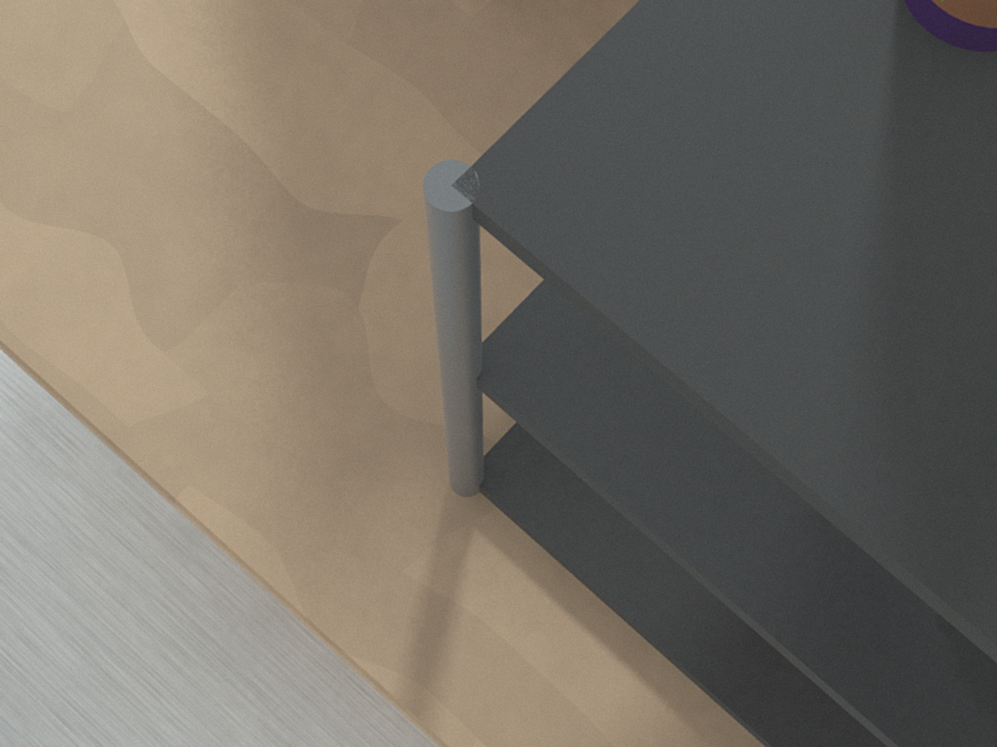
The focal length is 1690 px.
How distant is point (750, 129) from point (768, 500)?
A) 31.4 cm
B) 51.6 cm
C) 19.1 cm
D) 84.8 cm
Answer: C)
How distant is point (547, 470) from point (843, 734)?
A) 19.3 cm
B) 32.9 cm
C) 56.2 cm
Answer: A)
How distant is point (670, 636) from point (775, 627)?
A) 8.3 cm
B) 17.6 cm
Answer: B)
